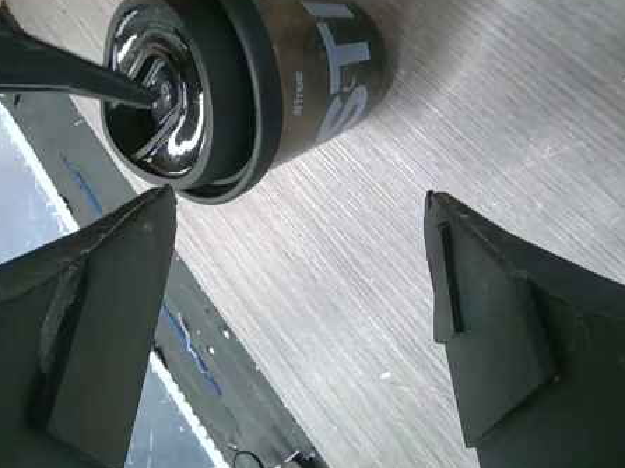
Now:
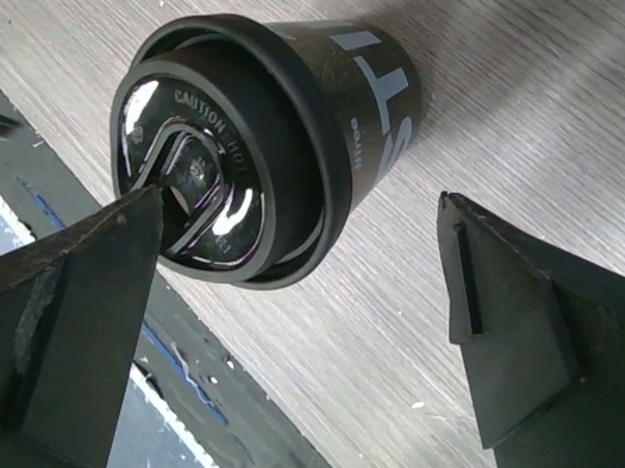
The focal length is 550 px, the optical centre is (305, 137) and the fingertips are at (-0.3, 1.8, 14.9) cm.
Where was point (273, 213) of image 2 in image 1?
[210, 133]
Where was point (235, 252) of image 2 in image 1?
[182, 164]
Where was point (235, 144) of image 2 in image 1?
[191, 72]
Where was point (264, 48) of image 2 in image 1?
out of view
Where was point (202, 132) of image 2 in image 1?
[171, 59]
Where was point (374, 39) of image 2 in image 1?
[346, 13]
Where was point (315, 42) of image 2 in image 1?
[283, 4]
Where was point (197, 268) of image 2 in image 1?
[153, 174]
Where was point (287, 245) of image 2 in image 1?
[225, 166]
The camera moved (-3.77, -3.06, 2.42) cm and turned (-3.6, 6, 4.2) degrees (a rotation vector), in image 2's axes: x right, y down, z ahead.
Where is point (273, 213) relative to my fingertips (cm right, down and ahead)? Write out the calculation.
Match in image 1: (210, 133)
Lens distortion: small
Without the rotation = (210, 133) rotated by (3.6, -6, -4.2) degrees = (148, 107)
Disparity in x = 148 - 273 = -125 px
Pixels from centre = 148 - 305 = -157 px
Depth = (focal length * move right - pixels from centre * move ahead) / disparity = (550 * (-3.77) - (-157) * 2.42) / (-125) = (-2073.5 - (-379.94)) / (-125) = -1693.56 / (-125) = 13.5 cm
Right of the camera = (x - centre x) * depth / focal length = (273 - 305) * 13.5 / 550 = -0.8 cm
Down from the camera = (y - centre y) * depth / focal length = (213 - 137) * 13.5 / 550 = 1.9 cm
Offset = (right, down, depth) - fingertips = (-0.8, 1.9, 13.5) - (-0.3, 1.8, 14.9) = (-0.5, 0.1, -1.4) cm
Would the fingertips close on that exact spot? maybe
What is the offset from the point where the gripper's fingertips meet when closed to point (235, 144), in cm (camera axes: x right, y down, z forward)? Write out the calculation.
Match in image 1: (191, 72)
Lens distortion: small
Without the rotation = (191, 72) rotated by (3.6, -6, -4.2) degrees = (122, 45)
Disparity in x = 122 - 235 = -113 px
Pixels from centre = 122 - 305 = -183 px
Depth = (focal length * move right - pixels from centre * move ahead) / disparity = (550 * (-3.77) - (-183) * 2.42) / (-113) = (-2073.5 - (-442.86)) / (-113) = -1630.64 / (-113) = 14.4 cm
Right of the camera = (x - centre x) * depth / focal length = (235 - 305) * 14.4 / 550 = -1.8 cm
Down from the camera = (y - centre y) * depth / focal length = (144 - 137) * 14.4 / 550 = 0.2 cm
Offset = (right, down, depth) - fingertips = (-1.8, 0.2, 14.4) - (-0.3, 1.8, 14.9) = (-1.5, -1.6, -0.5) cm
Would the fingertips close on that exact spot? maybe
